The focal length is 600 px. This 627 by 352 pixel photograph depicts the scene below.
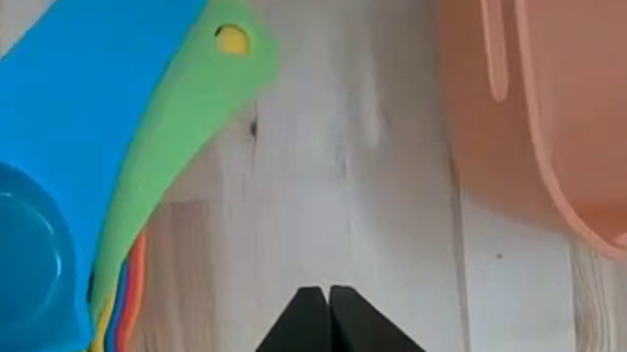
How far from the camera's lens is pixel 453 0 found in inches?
8.26

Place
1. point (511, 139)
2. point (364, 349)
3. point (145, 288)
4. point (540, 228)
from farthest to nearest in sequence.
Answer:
point (540, 228)
point (145, 288)
point (511, 139)
point (364, 349)

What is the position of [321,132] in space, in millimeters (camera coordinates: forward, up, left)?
(226, 16, -2)

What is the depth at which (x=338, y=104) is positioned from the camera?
8.96 inches

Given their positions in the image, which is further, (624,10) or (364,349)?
(624,10)

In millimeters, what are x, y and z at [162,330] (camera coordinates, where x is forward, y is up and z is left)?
(210, -56, 55)

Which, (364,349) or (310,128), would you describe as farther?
(310,128)

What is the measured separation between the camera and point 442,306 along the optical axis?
230 mm

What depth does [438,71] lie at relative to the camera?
0.771 feet

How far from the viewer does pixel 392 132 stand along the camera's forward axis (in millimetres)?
231

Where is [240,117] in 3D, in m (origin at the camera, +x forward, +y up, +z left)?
(0.220, 0.021, 0.027)

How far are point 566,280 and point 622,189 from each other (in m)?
0.041

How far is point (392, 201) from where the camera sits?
9.02 inches

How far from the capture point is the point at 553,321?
0.782 feet

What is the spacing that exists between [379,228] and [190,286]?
0.073 metres

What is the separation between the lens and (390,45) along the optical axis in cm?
23.3

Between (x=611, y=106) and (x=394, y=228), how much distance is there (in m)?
0.097

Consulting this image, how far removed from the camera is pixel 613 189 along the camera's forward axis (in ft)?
0.793

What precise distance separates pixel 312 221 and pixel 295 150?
0.027 meters

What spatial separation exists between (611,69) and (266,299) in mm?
159

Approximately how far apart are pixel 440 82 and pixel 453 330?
9.4 centimetres

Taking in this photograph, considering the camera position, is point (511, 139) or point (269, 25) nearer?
point (511, 139)

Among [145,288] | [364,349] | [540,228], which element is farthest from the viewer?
[540,228]
